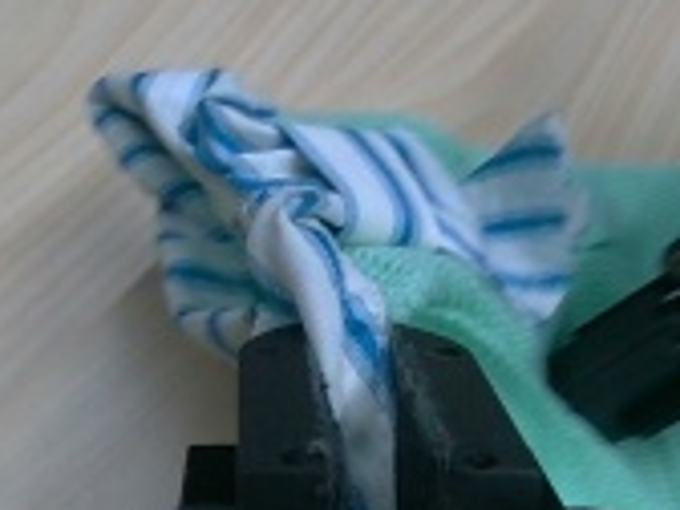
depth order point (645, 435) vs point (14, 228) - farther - Point (14, 228).
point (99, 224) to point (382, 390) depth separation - 12.3 centimetres.
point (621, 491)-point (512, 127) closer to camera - Point (621, 491).
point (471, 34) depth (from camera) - 29.7 centimetres.
